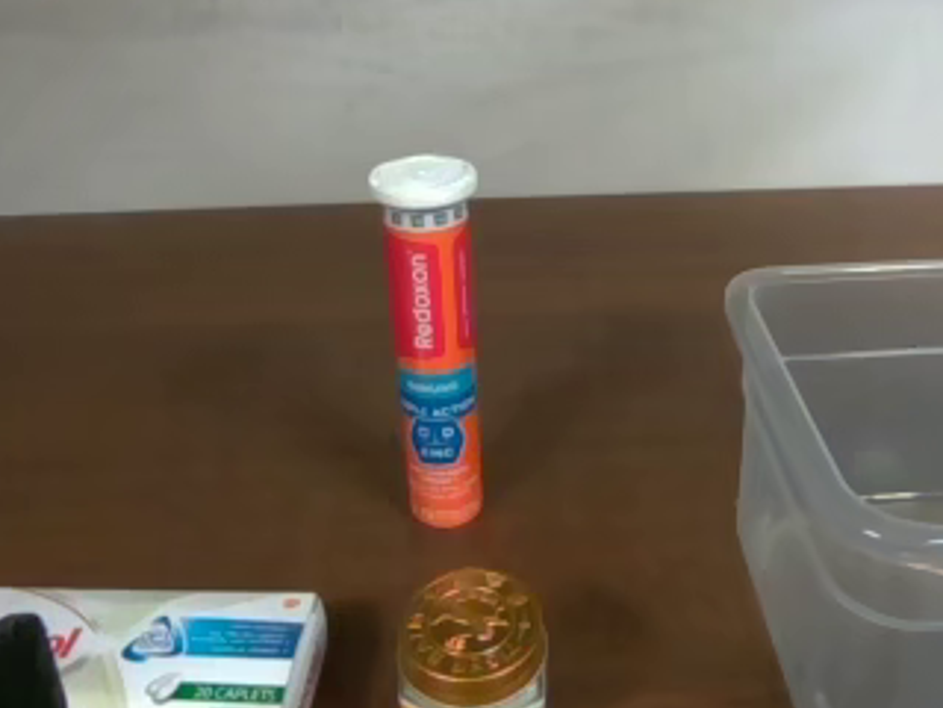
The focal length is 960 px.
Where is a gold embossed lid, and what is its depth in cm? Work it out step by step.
Position in the image: (475, 644)
Edge pixels: (402, 638), (546, 638)
Apparent size = 546 - 402 = 144 px
Actual size ≈ 3.8 cm
Distance from the camera = focal length * actual size / apparent size = 960 * 3.8 / 144 = 25.3 cm
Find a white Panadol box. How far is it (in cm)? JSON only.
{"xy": [187, 665], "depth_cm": 26.6}
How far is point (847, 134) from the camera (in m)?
0.618
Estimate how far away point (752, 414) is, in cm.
28.3
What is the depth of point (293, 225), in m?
0.593
